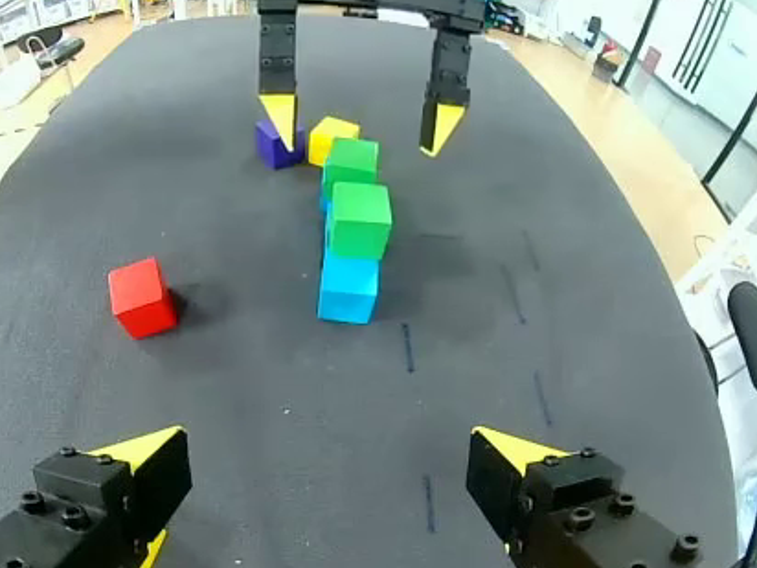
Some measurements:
Which half of the photo could be discarded by mistake without losing the red cube seen at (140,300), left or right? right
If a torch held at the camera lights two identical objects, which ends up lit more weakly, the green cube seen at (357,219) or the yellow cube seen at (333,127)? the yellow cube
To set a block down between the green cube seen at (357,219) and the red cube seen at (140,300) in the image, which side of the green cube seen at (357,219) should it go on, left or right? left
If depth is the z coordinate along the optical axis, pointing away from the lens, is the depth of the purple cube seen at (271,149) lower than that of the red cube seen at (140,300)? no
Rejecting the object shown lower in the frame, which of the red cube seen at (140,300) or the purple cube seen at (271,149) would be chosen? the purple cube
